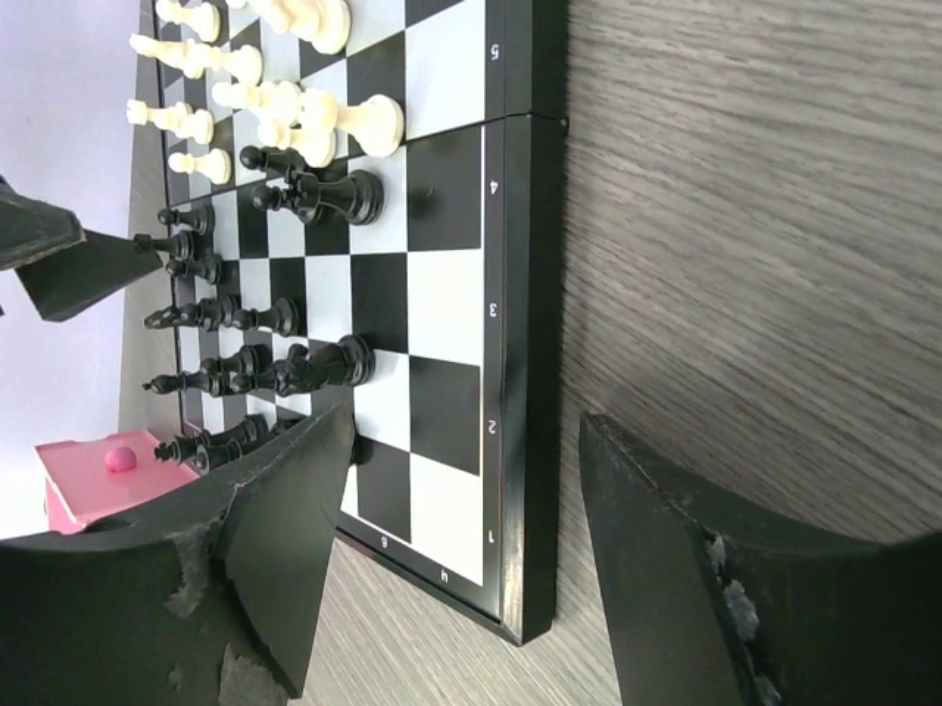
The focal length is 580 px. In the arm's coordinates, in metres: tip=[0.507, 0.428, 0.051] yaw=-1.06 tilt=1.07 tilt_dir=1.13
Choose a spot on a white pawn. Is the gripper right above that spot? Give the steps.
White pawn: pixel (214, 165)
Where the gripper would land: (487, 417)
Offset right in the image: about -0.164 m
Offset up in the image: about 0.093 m
Image right, in the arm's axes = (cos(yaw), sin(yaw)) = (cos(-1.06), sin(-1.06)) = (0.489, -0.872)
Image up, in the arm's axes = (-sin(yaw), cos(yaw)) = (0.872, 0.489)
Move = offset right * image right + offset up * image up = -0.164 * (0.489, -0.872) + 0.093 * (0.872, 0.489) = (0.001, 0.188) m
Target = tip + move = (0.507, 0.428) + (0.001, 0.188) = (0.508, 0.616) m
Distance to move = sqrt(0.001^2 + 0.188^2) = 0.188 m
Lined up (within 0.02 m)? 0.188 >= 0.02, so no
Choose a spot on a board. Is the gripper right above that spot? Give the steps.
Board: pixel (446, 286)
Where the gripper would land: (487, 417)
Offset right in the image: about -0.015 m
Offset up in the image: about 0.035 m
Image right, in the arm's axes = (cos(yaw), sin(yaw)) = (cos(-1.06), sin(-1.06)) = (0.489, -0.872)
Image up, in the arm's axes = (-sin(yaw), cos(yaw)) = (0.872, 0.489)
Move = offset right * image right + offset up * image up = -0.015 * (0.489, -0.872) + 0.035 * (0.872, 0.489) = (0.023, 0.030) m
Target = tip + move = (0.507, 0.428) + (0.023, 0.030) = (0.530, 0.458) m
Distance to move = sqrt(0.023^2 + 0.030^2) = 0.038 m
Lined up (within 0.02 m)? 0.038 >= 0.02, so no
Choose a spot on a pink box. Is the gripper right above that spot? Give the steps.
Pink box: pixel (86, 493)
Where the gripper would land: (487, 417)
Offset right in the image: about -0.301 m
Offset up in the image: about -0.086 m
Image right, in the arm's axes = (cos(yaw), sin(yaw)) = (cos(-1.06), sin(-1.06)) = (0.489, -0.872)
Image up, in the arm's axes = (-sin(yaw), cos(yaw)) = (0.872, 0.489)
Move = offset right * image right + offset up * image up = -0.301 * (0.489, -0.872) + (-0.086) * (0.872, 0.489) = (-0.222, 0.220) m
Target = tip + move = (0.507, 0.428) + (-0.222, 0.220) = (0.285, 0.648) m
Distance to move = sqrt((-0.222)^2 + 0.220^2) = 0.313 m
Lined up (within 0.02 m)? 0.313 >= 0.02, so no
